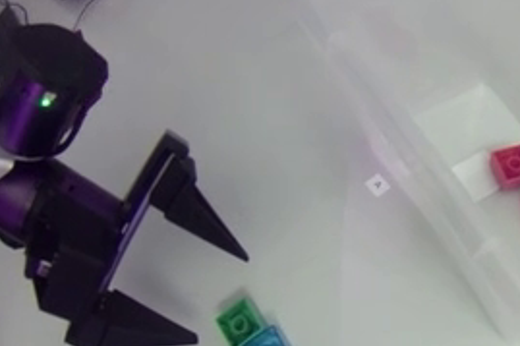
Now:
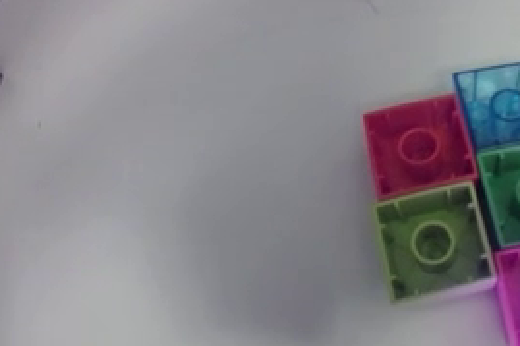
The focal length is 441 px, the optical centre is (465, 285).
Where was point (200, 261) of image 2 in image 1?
out of view
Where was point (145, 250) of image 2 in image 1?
out of view
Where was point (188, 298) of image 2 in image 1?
out of view
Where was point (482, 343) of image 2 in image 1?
out of view
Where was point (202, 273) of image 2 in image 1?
out of view
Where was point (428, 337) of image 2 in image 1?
out of view
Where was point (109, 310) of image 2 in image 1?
out of view
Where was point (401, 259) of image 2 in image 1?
out of view
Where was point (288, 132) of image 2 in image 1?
out of view
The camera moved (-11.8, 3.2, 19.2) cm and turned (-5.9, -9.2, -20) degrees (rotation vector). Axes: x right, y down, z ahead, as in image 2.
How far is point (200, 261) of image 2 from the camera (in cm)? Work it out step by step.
Same point in image 1: out of view, so can't triangulate
Depth ≈ 15.1 cm
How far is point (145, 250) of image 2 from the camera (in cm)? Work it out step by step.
Same point in image 1: out of view, so can't triangulate
Depth ≈ 15.2 cm
